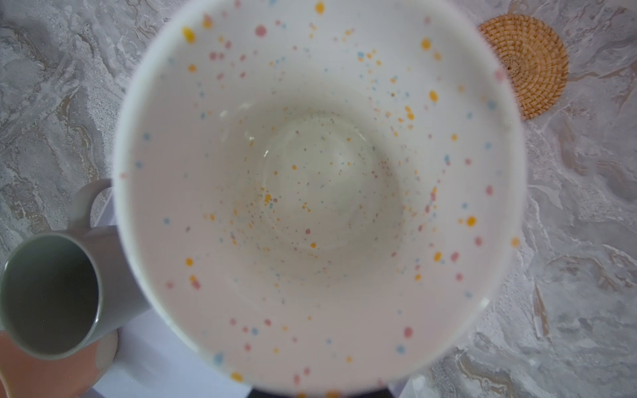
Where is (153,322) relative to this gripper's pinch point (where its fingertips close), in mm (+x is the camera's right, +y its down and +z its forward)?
(-195, 90, 168)

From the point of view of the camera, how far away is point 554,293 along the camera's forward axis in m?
0.227

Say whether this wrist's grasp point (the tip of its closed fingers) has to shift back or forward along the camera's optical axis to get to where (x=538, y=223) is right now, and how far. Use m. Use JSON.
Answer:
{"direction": "forward", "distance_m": 0.137}

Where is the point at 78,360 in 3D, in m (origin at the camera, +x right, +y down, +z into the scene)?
(-0.236, 0.152, 0.219)

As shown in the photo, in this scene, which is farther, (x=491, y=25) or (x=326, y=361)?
(x=491, y=25)

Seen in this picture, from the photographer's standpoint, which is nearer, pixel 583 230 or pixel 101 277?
pixel 101 277

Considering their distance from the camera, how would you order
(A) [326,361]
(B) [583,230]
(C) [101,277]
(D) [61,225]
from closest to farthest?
(A) [326,361]
(C) [101,277]
(B) [583,230]
(D) [61,225]

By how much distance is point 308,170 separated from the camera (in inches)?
5.20

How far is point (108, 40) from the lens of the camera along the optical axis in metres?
0.286

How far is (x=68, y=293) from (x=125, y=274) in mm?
69

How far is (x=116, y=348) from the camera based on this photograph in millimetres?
260

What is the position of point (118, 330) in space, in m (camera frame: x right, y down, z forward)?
(-0.240, 0.152, 0.266)

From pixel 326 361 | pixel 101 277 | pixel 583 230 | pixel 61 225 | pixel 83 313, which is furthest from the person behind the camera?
pixel 61 225

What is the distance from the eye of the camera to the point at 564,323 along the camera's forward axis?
0.225 meters

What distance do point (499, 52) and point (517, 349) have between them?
0.948 ft

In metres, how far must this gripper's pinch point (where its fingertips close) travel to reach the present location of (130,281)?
0.152

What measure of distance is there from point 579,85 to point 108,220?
0.551 meters

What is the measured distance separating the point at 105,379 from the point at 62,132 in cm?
29.0

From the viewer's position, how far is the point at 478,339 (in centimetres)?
23.2

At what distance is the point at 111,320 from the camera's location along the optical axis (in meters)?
0.154

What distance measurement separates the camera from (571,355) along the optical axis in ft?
0.734

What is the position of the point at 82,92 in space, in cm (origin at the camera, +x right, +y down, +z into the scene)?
(-30.6, -12.2, 28.7)

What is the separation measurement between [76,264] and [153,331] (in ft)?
0.414

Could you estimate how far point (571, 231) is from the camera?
228mm

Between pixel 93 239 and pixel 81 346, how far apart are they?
0.210 ft

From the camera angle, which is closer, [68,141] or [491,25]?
[491,25]

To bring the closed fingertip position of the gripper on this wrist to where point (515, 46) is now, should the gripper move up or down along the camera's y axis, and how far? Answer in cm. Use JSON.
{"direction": "up", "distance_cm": 19.5}
